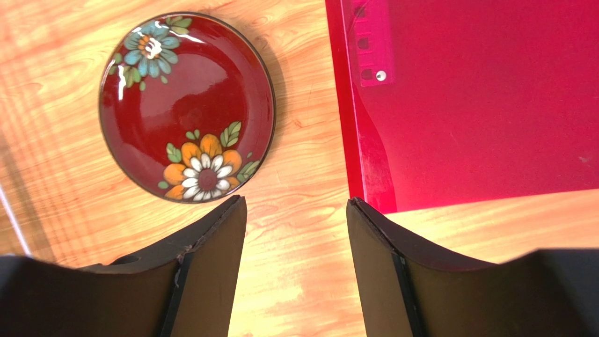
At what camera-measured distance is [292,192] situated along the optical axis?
0.270 meters

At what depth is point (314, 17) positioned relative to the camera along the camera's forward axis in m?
0.248

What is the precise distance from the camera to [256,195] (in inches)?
10.83

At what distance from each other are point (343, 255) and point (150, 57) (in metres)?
0.242

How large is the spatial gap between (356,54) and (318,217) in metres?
0.141

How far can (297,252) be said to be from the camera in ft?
0.910

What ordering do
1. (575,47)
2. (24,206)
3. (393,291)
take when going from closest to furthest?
(393,291) → (575,47) → (24,206)

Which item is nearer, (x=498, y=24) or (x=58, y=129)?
(x=498, y=24)

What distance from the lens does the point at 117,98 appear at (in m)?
0.265

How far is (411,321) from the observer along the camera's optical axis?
67 millimetres

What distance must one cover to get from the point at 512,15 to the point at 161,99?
28.9 centimetres

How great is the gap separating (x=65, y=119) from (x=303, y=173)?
0.779ft

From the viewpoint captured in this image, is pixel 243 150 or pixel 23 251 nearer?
pixel 243 150

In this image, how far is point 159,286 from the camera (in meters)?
0.061

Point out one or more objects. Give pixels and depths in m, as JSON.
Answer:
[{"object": "table", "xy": [296, 150], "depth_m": 0.265}, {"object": "red mat", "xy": [478, 98], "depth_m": 0.234}]

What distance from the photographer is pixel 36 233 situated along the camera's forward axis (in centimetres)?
31.2

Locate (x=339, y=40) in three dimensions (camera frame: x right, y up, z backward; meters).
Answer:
(0.035, 0.101, -0.241)

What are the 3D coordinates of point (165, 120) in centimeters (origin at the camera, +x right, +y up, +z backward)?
(-11.6, 4.2, -26.9)
